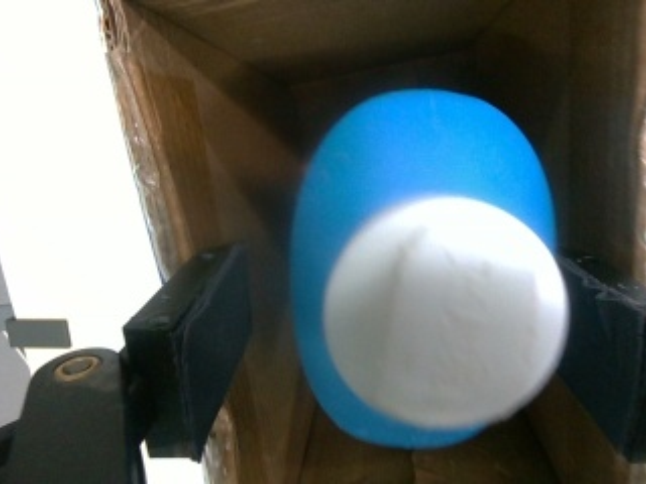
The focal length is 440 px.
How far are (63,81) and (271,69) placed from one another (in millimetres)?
171

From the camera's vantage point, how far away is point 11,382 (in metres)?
1.133

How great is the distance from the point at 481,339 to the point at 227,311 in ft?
0.147

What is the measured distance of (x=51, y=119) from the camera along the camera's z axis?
279 mm

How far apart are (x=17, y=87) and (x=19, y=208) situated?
77 mm

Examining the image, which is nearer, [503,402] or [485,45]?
[503,402]

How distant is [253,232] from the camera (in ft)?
0.426

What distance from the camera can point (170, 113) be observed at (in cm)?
9.5

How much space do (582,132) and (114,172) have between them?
0.259 m

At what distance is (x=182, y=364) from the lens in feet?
0.216

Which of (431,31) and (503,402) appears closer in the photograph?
(503,402)

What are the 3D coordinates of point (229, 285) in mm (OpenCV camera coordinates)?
(-17, 8, 83)

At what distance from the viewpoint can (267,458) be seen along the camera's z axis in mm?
115

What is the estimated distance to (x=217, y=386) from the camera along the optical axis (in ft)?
0.254

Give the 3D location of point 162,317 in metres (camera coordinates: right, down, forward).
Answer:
(-0.024, 0.011, 0.066)

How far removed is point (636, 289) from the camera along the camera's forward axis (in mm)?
69

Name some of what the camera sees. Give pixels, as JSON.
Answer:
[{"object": "blue bottle", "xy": [424, 182]}]

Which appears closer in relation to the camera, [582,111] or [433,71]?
[582,111]
